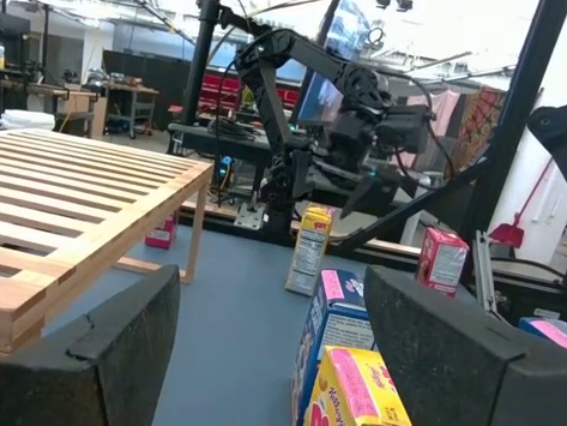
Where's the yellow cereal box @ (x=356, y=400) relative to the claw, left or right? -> Right
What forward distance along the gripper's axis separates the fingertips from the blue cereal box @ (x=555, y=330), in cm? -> About 16 centimeters
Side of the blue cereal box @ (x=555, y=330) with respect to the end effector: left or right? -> Right
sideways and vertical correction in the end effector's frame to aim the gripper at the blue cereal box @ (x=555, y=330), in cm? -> Right 24 centimeters, then down 14 centimeters
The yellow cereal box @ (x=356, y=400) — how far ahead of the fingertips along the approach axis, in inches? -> About 2 inches
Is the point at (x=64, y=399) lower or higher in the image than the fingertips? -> Lower
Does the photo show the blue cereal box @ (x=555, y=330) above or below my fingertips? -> Below
